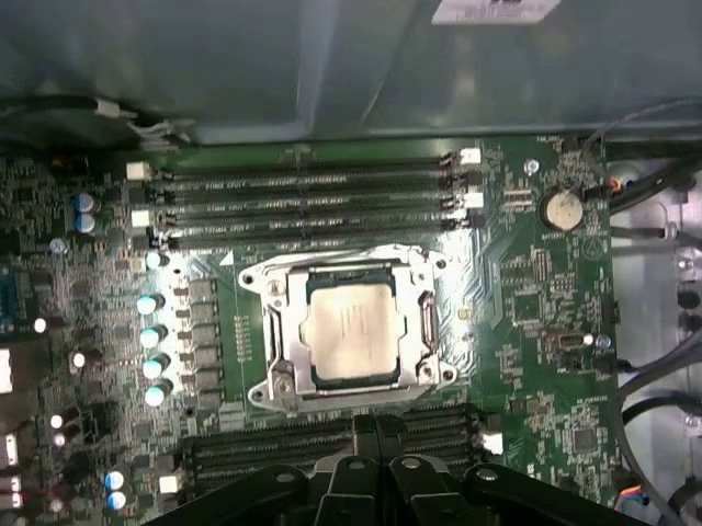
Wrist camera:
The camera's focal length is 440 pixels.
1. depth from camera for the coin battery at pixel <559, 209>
219 mm
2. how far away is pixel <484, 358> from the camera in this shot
222 mm
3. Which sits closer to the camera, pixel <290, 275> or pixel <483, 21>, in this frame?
pixel <483, 21>
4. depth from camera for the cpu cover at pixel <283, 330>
203 mm
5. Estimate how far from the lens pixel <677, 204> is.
253 mm
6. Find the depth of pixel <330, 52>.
124 mm
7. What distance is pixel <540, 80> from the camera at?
157 mm
